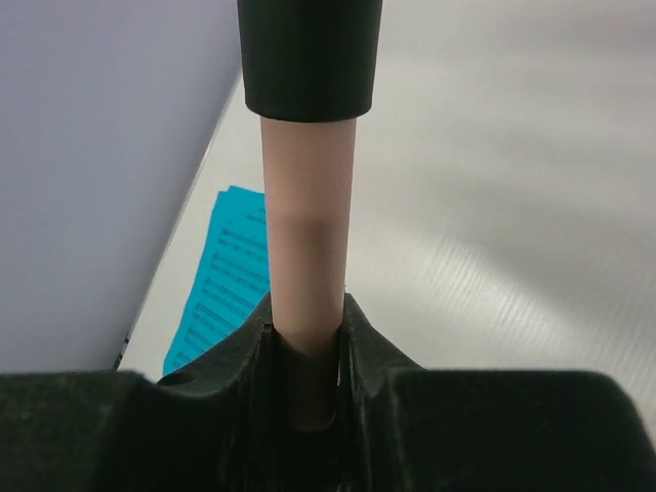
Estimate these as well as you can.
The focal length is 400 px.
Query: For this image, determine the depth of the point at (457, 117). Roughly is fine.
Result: 38 cm
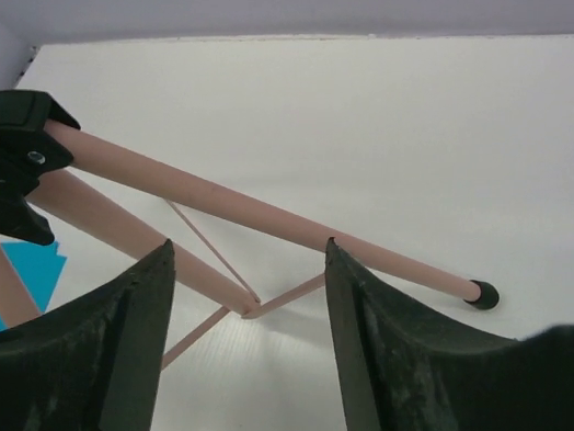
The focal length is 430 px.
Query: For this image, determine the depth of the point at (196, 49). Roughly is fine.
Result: 56 cm
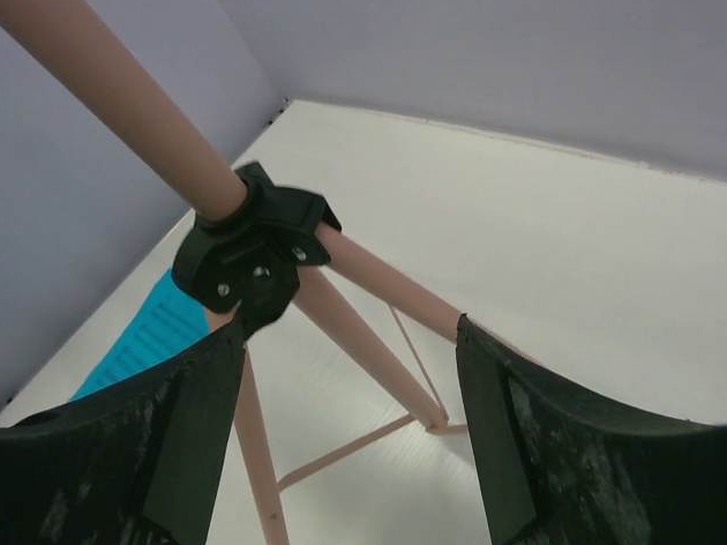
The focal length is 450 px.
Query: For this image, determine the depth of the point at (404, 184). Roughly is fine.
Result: 56 cm
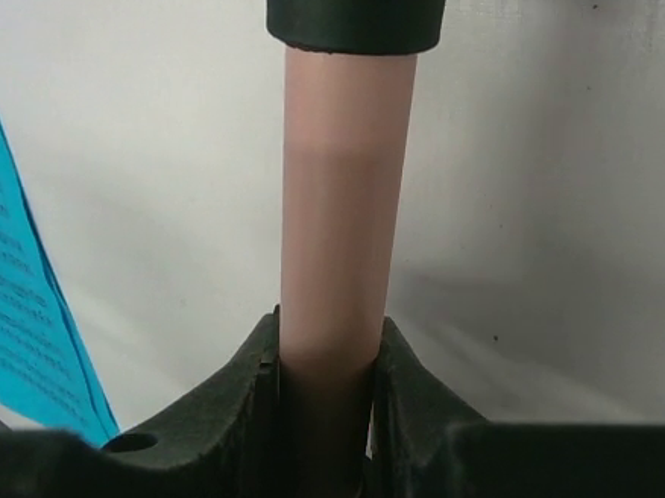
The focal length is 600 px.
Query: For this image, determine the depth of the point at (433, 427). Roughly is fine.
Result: 8 cm
